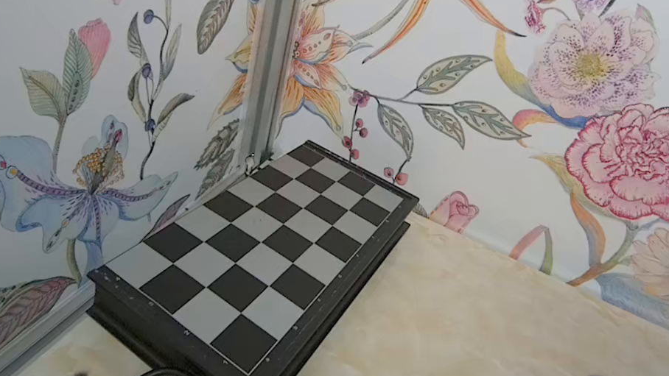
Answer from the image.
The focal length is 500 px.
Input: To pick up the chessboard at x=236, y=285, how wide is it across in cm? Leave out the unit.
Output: 16.2
